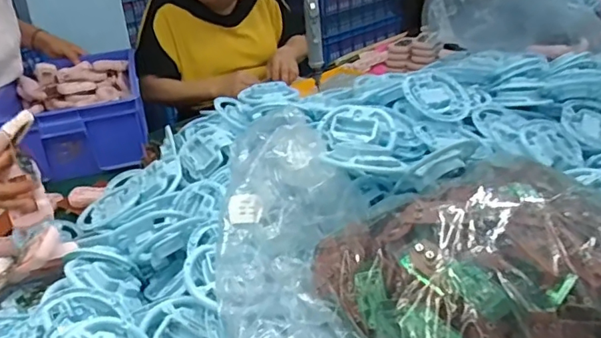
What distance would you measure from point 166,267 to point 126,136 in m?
0.508

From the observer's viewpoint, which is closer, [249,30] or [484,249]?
[484,249]

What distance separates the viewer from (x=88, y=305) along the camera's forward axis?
0.541m

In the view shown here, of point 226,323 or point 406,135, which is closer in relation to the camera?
point 226,323

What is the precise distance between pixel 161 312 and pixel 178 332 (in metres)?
0.035

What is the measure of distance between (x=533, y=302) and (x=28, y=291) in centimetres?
54.3

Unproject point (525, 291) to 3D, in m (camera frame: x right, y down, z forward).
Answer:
(0.185, 0.101, 0.463)

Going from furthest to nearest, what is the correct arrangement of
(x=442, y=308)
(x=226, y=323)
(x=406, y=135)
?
(x=406, y=135), (x=226, y=323), (x=442, y=308)

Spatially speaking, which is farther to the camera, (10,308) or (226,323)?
(10,308)

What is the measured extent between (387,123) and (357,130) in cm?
4.5

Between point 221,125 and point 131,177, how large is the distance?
0.575ft

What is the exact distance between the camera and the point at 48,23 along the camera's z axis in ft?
7.679

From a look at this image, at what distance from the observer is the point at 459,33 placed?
4.168 feet

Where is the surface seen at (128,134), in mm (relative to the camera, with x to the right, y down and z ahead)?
(-357, -71, 1071)

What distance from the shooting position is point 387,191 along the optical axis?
26.58 inches

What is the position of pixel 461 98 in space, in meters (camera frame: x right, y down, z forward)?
(0.243, -0.109, 0.835)

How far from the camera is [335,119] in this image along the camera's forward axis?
72.0 centimetres

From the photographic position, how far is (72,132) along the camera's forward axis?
0.998 metres

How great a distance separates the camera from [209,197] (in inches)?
27.95

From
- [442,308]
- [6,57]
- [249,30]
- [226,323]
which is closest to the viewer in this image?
[442,308]

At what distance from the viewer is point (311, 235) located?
2.055 feet

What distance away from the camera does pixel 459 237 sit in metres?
0.506

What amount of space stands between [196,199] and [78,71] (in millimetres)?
820
